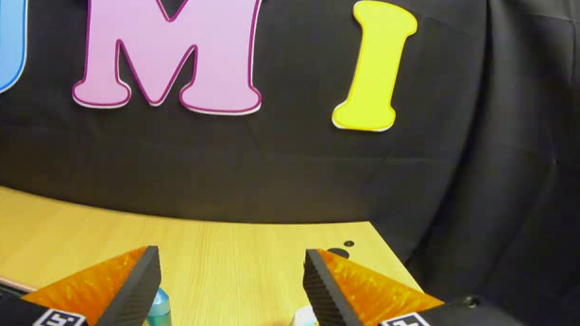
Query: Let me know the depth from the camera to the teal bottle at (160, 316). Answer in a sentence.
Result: Measured from the camera, the teal bottle at (160, 316) is 30.8 centimetres away.
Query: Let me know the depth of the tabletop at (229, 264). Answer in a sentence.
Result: Measured from the camera, the tabletop at (229, 264) is 58.1 centimetres away.
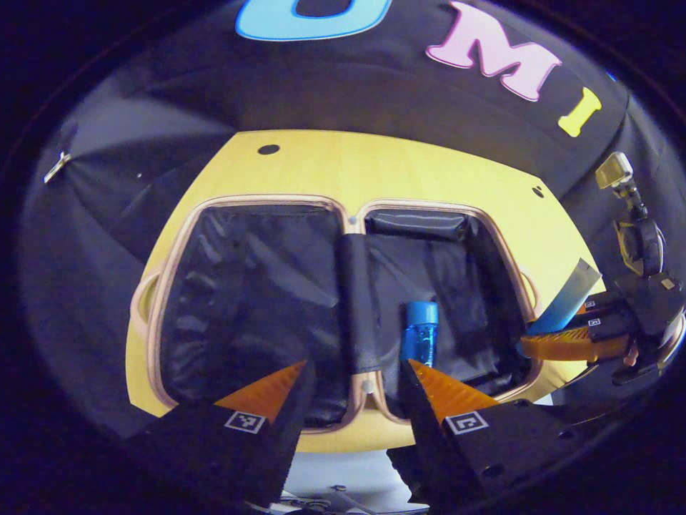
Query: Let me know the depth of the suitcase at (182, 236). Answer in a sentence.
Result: Measured from the camera, the suitcase at (182, 236) is 25.9 centimetres away.
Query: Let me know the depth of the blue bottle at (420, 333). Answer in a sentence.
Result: Measured from the camera, the blue bottle at (420, 333) is 24.2 centimetres away.
